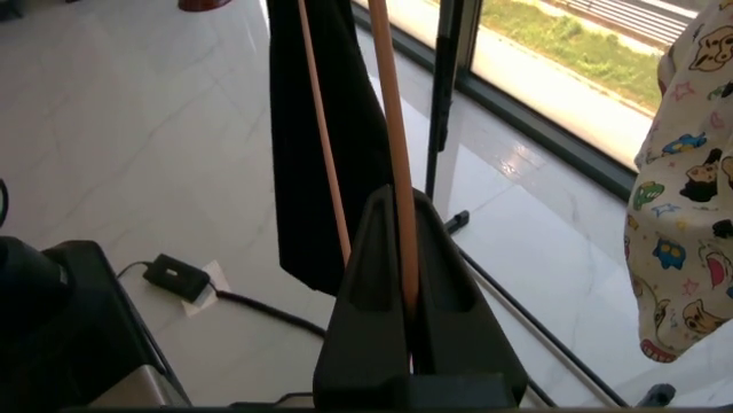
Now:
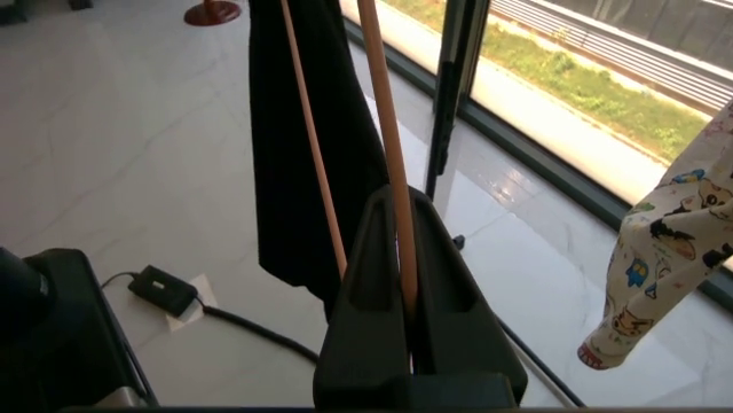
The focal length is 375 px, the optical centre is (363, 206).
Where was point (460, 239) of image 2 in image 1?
[465, 214]
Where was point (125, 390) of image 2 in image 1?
[146, 368]
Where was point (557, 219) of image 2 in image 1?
[562, 190]
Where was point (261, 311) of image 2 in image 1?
[273, 293]
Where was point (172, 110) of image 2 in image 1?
[173, 99]
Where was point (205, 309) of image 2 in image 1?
[218, 293]
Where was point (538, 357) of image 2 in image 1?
[544, 325]
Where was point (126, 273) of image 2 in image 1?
[140, 262]
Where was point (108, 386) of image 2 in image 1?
[130, 364]
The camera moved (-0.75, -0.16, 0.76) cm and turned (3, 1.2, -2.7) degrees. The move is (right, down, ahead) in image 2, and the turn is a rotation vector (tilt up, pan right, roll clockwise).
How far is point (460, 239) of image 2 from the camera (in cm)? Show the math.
Match in image 1: (465, 214)
Lens distortion: small
With the camera's turn undone = (465, 214) rotated by (-3, -1.2, 2.7) degrees = (456, 238)
Disparity in x = 456 − 460 = -4 px, too small to triangulate
Depth by eye ≈ 104.5 cm
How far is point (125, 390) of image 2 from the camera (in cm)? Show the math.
Match in image 1: (146, 368)
Lens distortion: small
With the camera's turn undone = (146, 368) rotated by (-3, -1.2, 2.7) degrees = (122, 383)
Disparity in y = 383 − 390 = -7 px, too small to triangulate
Depth by eye ≈ 33.2 cm
